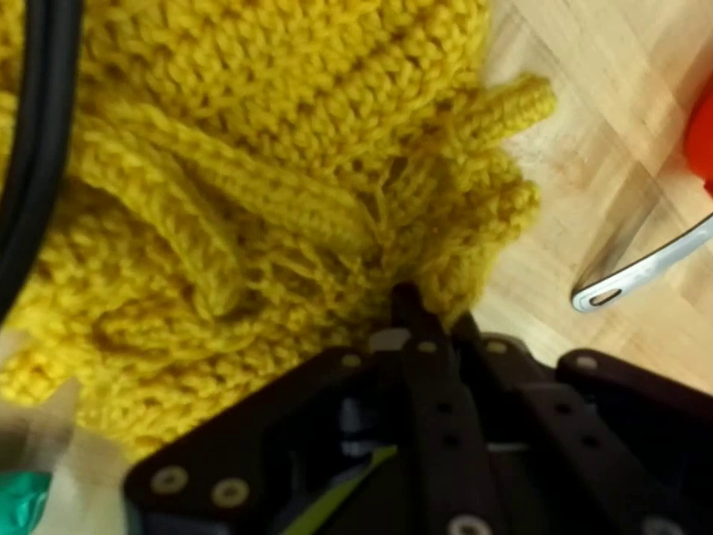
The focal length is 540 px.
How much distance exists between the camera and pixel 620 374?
11.8 centimetres

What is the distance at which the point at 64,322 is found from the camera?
0.139 m

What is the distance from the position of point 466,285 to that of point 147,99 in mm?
98

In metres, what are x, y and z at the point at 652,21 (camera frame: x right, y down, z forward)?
(0.109, -0.091, 0.205)

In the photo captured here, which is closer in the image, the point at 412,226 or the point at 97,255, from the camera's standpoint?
the point at 97,255

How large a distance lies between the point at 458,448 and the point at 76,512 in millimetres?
159

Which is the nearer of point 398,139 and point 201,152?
point 201,152

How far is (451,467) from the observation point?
8.1cm

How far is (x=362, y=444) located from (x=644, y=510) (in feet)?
0.206

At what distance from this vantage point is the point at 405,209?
0.551 feet

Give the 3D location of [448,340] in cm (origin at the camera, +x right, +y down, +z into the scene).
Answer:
(2.2, 1.8, 13.4)

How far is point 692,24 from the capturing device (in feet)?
0.704

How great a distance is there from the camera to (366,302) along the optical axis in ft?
0.555

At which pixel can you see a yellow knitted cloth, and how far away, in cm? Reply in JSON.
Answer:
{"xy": [275, 89], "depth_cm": 14.6}

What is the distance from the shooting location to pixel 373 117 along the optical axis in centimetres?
15.5

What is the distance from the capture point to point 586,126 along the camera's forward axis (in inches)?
8.42

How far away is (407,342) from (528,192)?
0.210 feet

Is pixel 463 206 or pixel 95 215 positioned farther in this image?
pixel 463 206
